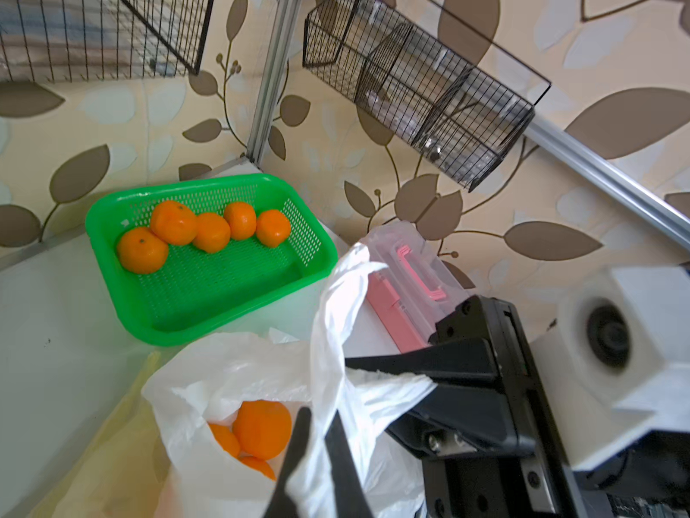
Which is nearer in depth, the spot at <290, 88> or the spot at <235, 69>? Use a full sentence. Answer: From the camera's viewpoint, the closer of the spot at <290, 88> and the spot at <235, 69> is the spot at <235, 69>.
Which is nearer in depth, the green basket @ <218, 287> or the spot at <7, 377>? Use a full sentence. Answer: From the camera's viewpoint, the closer of the green basket @ <218, 287> and the spot at <7, 377> is the spot at <7, 377>.
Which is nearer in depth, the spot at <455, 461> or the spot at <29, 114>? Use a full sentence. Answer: From the camera's viewpoint, the closer of the spot at <455, 461> and the spot at <29, 114> is the spot at <455, 461>.
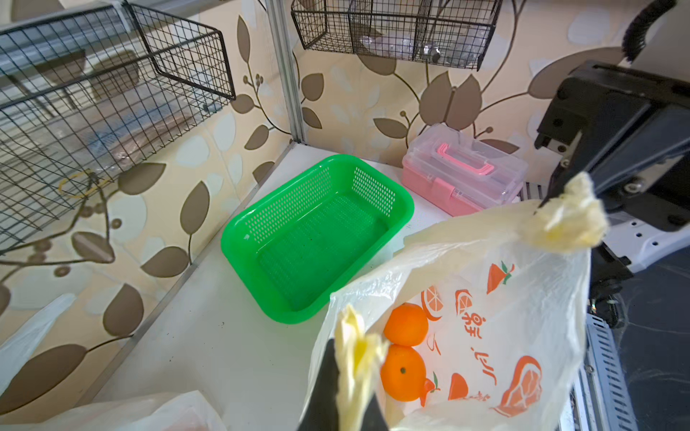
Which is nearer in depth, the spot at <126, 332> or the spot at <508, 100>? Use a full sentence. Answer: From the camera's viewpoint, the closer of the spot at <126, 332> and the spot at <508, 100> is the spot at <126, 332>.
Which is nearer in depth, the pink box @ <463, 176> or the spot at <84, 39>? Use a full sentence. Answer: From the camera's viewpoint, the closer of the pink box @ <463, 176> and the spot at <84, 39> is the spot at <84, 39>.
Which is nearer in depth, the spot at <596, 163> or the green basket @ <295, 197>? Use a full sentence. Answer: From the camera's viewpoint, the closer of the spot at <596, 163> and the green basket @ <295, 197> is the spot at <596, 163>.
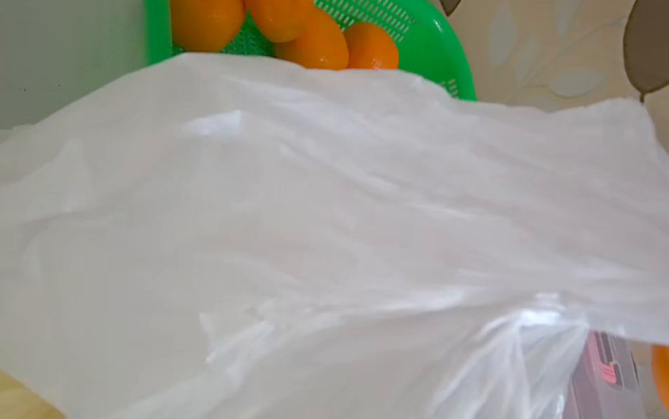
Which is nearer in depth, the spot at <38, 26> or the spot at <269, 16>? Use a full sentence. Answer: From the camera's viewpoint, the closer of the spot at <38, 26> and the spot at <269, 16> is the spot at <38, 26>.
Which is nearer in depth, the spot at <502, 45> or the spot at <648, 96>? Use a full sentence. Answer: From the camera's viewpoint, the closer of the spot at <502, 45> and the spot at <648, 96> is the spot at <648, 96>.
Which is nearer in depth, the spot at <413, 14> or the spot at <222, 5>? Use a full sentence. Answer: From the camera's viewpoint, the closer of the spot at <413, 14> and the spot at <222, 5> is the spot at <222, 5>.
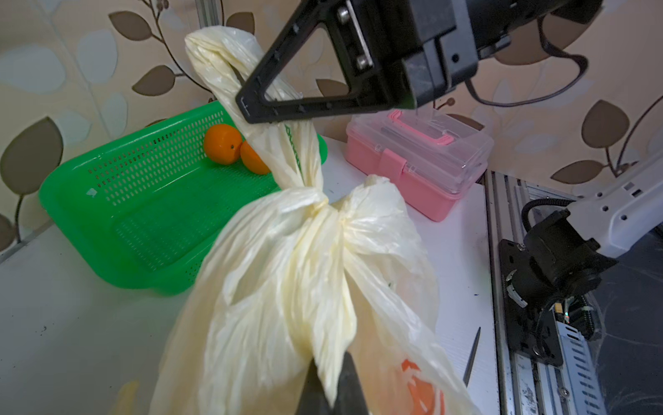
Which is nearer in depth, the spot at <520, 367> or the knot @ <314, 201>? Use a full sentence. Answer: From the camera's viewpoint, the closer of the spot at <520, 367> and the knot @ <314, 201> is the knot @ <314, 201>.
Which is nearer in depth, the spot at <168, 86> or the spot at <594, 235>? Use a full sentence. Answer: From the camera's viewpoint, the closer of the spot at <168, 86> and the spot at <594, 235> is the spot at <594, 235>.
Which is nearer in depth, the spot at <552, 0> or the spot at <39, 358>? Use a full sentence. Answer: From the camera's viewpoint, the closer of the spot at <552, 0> and the spot at <39, 358> is the spot at <552, 0>.
